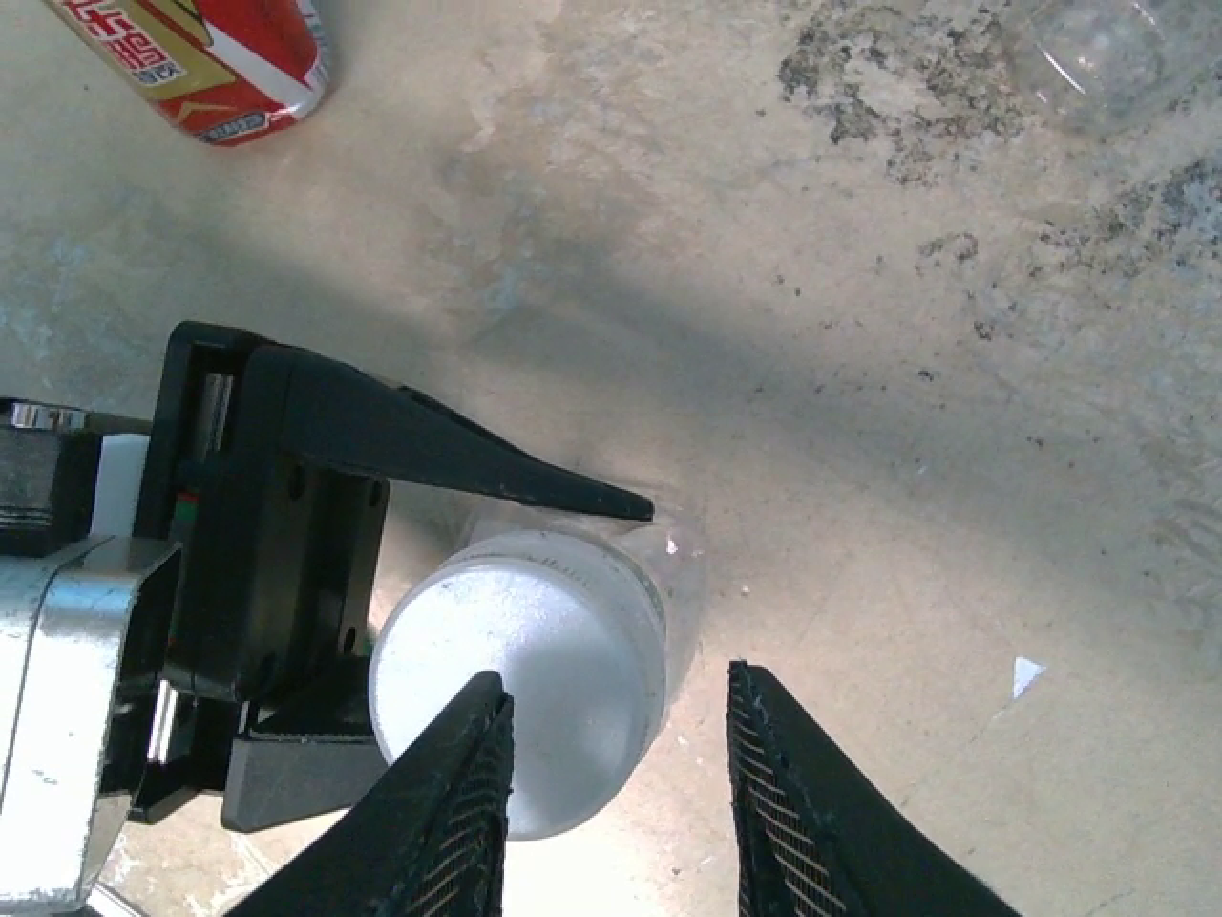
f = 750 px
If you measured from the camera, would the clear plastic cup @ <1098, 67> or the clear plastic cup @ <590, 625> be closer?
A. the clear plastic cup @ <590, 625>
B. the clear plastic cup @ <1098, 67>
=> A
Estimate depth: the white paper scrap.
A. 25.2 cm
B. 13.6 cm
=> A
